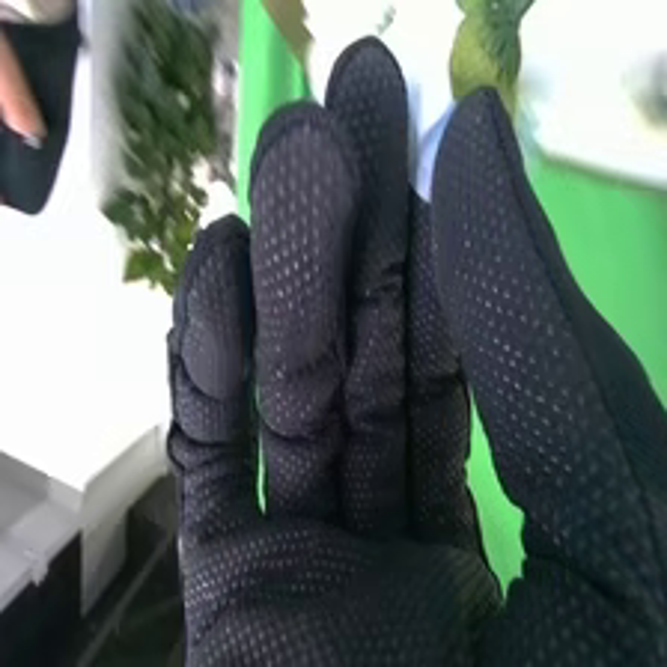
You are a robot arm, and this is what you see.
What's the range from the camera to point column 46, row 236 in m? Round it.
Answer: About 2.1 m.
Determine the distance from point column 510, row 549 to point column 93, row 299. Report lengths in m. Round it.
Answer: About 2.8 m.
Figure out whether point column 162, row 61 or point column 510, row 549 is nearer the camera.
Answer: Point column 510, row 549.
